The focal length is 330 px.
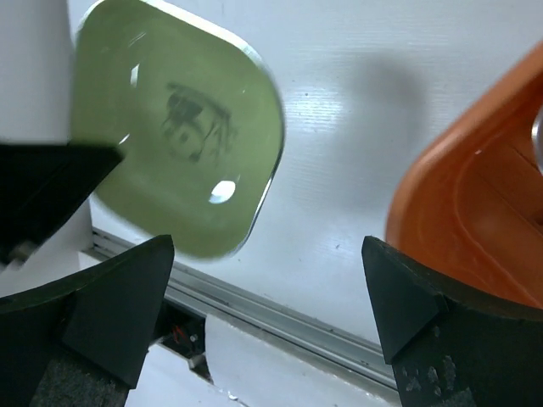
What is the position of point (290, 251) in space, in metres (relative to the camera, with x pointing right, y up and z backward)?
(0.015, -0.065, -0.432)

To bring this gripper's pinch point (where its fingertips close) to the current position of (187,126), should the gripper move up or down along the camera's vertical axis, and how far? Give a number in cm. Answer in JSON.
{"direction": "up", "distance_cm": 7.0}

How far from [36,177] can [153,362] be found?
0.60 meters

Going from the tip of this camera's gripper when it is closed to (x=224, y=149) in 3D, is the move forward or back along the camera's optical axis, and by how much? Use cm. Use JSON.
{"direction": "forward", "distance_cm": 7.1}

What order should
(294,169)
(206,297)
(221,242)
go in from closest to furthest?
(221,242) < (294,169) < (206,297)

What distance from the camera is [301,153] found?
0.39 m

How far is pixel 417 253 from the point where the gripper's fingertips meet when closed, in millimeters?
114

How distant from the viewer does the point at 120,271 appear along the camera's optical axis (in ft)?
0.33

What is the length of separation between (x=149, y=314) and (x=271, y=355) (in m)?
0.40

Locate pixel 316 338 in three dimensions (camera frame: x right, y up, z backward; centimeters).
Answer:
(5.0, -18.4, -44.3)

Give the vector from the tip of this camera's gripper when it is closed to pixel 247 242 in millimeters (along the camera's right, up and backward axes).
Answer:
(-39, -40, -321)

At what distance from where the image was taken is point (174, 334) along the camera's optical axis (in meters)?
0.60

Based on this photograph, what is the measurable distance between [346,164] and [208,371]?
1.501ft

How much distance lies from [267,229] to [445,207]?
228 millimetres

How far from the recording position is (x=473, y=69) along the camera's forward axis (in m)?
0.28

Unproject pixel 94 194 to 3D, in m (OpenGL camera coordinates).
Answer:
(-0.132, 0.005, -0.237)

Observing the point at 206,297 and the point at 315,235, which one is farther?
the point at 206,297

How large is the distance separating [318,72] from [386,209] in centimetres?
16.5

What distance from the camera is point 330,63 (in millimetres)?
351

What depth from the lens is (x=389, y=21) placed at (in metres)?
0.31

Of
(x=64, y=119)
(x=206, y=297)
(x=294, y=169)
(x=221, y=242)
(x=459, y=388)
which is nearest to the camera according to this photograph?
(x=459, y=388)

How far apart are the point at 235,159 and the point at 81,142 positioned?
0.11 meters

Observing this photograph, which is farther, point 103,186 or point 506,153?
point 506,153

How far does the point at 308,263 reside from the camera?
1.378ft

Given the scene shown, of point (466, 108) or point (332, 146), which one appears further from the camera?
point (332, 146)

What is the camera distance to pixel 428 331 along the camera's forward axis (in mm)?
84

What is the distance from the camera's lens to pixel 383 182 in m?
0.35
